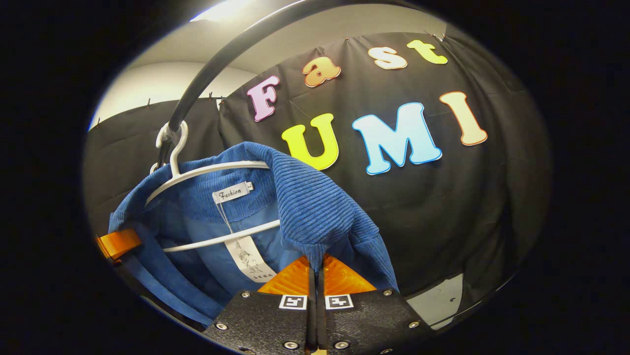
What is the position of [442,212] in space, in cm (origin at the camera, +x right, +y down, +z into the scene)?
(57.3, 15.8, 53.3)

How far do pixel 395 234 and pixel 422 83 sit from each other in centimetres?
83.2

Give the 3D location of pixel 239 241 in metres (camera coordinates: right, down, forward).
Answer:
(-0.094, 0.083, 0.164)

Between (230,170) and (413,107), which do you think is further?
(413,107)

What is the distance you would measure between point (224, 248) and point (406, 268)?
0.891 metres

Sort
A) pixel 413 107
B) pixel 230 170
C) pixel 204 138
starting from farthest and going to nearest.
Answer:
pixel 204 138
pixel 413 107
pixel 230 170

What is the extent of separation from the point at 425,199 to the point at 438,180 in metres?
0.113

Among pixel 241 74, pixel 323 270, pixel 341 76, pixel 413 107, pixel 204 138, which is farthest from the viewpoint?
pixel 241 74

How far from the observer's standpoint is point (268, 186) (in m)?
0.174

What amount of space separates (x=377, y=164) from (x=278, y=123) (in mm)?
602

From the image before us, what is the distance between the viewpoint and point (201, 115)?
84.8cm

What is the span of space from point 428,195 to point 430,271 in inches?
21.35

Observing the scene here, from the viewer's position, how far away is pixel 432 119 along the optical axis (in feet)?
1.612

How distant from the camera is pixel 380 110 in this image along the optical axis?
0.596 meters

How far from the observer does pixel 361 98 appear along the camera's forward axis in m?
0.625

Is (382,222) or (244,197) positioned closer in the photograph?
(244,197)

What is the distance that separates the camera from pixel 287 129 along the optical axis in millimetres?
823

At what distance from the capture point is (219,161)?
0.170m

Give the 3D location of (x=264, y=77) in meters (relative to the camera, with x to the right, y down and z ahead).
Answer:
(-0.358, -0.803, 0.813)

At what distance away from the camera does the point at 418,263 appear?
60.5 cm

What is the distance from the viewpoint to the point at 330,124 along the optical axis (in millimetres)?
714

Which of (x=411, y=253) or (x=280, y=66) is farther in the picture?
(x=280, y=66)

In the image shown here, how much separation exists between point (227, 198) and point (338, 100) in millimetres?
726
